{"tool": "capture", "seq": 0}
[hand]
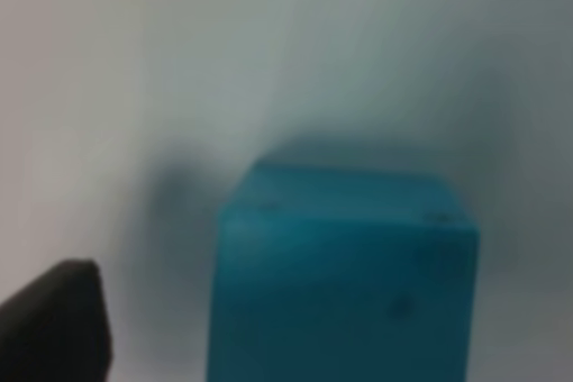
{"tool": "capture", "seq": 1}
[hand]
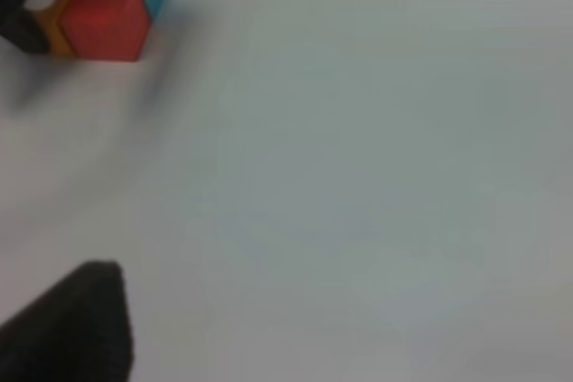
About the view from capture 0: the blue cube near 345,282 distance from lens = 11 cm
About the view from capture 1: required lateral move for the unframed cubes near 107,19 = left
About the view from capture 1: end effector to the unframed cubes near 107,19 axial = 34 cm
